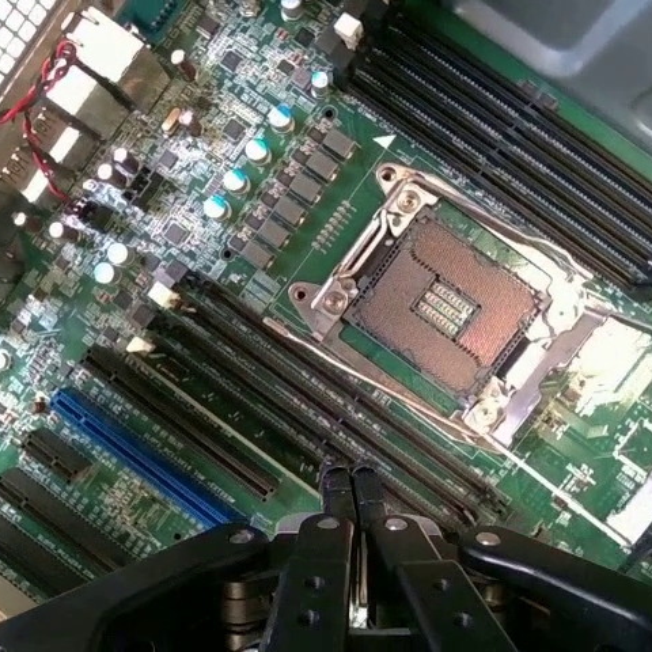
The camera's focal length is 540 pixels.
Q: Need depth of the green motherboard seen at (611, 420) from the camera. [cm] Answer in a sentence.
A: The camera sees the green motherboard seen at (611, 420) at a depth of 20.1 centimetres.
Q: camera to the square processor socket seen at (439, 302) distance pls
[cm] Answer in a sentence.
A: In this image, the depth of the square processor socket seen at (439, 302) is roughly 20.3 centimetres.
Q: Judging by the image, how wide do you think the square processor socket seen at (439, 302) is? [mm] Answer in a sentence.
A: From the image, the width of the square processor socket seen at (439, 302) is estimated at 59 millimetres.
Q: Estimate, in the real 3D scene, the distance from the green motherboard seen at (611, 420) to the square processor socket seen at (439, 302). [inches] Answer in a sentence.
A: The vector from the green motherboard seen at (611, 420) to the square processor socket seen at (439, 302) has a length of 3.1 inches.
